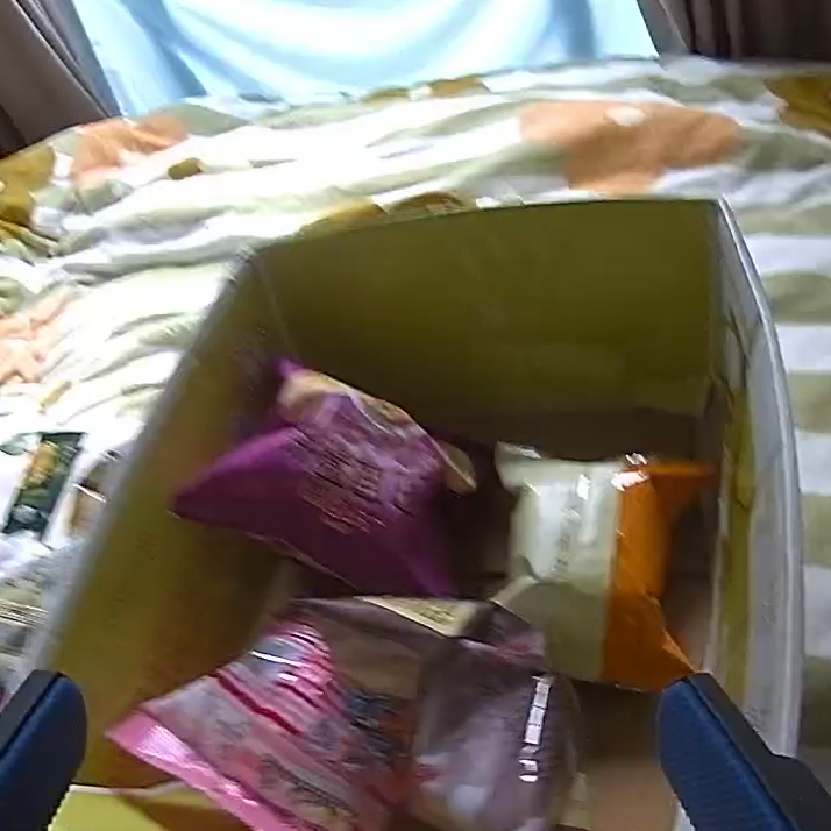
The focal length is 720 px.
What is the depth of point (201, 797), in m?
0.289
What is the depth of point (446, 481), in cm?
32.5
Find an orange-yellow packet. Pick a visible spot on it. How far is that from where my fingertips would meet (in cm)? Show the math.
Where the fingertips would meet: pixel (371, 677), depth ≈ 12.9 cm
Orange-yellow packet: pixel (594, 525), depth ≈ 27.3 cm
Forward = object depth - fingertip depth = 27.3 - 12.9 = 14.4 cm
Right of the fingertips ≈ 9.0 cm
Down from the fingertips ≈ -1.9 cm
Total distance = sqrt(forward^2 + right^2 + down^2) = sqrt(14.4^2 + 9.0^2 + (-1.9)^2) = 17.1 cm
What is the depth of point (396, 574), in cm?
30.7
